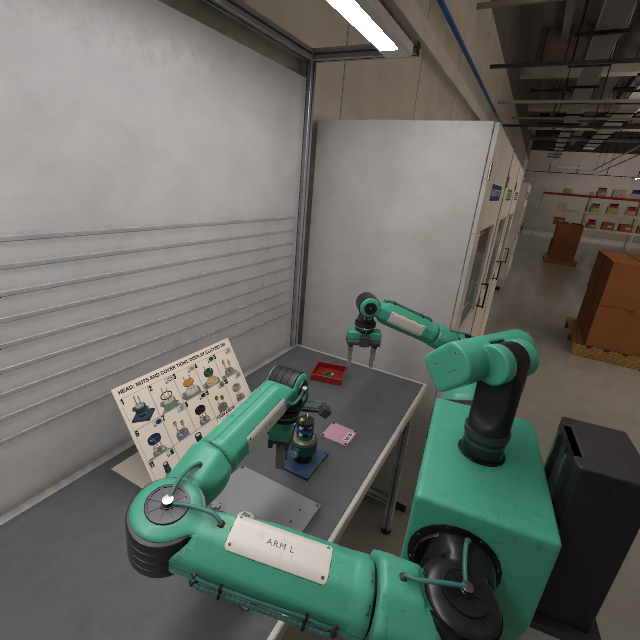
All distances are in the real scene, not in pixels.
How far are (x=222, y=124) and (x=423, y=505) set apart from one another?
1.17 meters

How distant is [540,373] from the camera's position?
386.2 cm

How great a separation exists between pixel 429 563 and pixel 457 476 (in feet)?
0.48

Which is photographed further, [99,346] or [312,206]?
[312,206]

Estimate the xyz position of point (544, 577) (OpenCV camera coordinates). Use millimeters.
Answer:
(316, 362, 535)

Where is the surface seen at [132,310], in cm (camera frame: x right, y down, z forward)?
(-51.8, -2.6, 105.2)

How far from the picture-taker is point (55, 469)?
3.177 feet

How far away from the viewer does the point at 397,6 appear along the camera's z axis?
6.666 feet

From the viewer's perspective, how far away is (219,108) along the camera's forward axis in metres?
1.16

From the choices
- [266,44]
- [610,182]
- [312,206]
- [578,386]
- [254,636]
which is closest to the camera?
[254,636]

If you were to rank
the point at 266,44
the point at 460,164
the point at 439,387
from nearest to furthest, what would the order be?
the point at 439,387 → the point at 266,44 → the point at 460,164

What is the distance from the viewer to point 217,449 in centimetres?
60.8

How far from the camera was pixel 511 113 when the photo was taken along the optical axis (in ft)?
27.49

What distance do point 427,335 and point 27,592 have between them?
45.28 inches

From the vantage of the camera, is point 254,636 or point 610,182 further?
point 610,182

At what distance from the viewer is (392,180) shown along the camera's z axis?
1.59 metres

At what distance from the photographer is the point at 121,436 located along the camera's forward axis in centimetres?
112.5

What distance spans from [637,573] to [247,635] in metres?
2.12

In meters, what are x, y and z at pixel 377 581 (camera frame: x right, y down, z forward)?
(0.074, 0.335, 0.487)

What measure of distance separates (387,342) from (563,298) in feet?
21.69

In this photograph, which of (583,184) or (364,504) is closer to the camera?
(364,504)

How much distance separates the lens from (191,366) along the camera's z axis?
3.725ft

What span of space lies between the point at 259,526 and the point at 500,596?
383mm
